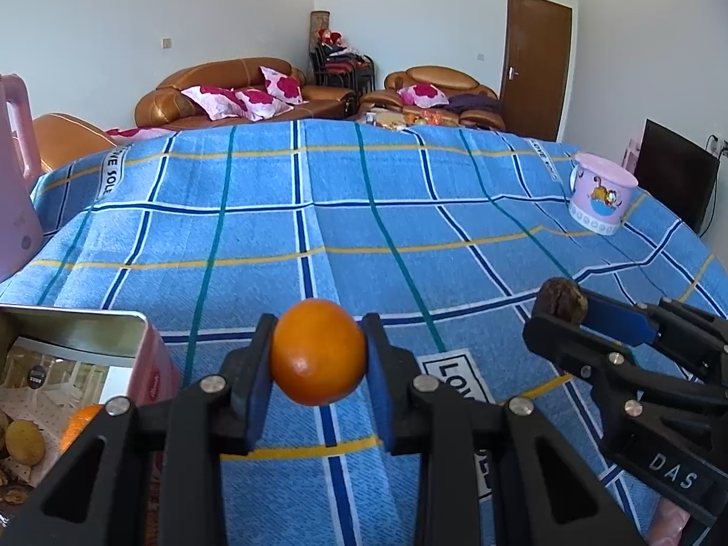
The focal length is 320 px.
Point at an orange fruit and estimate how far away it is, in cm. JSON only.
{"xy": [318, 348], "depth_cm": 9.4}
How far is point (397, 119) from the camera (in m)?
2.022
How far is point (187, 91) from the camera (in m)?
2.020
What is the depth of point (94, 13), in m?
1.372
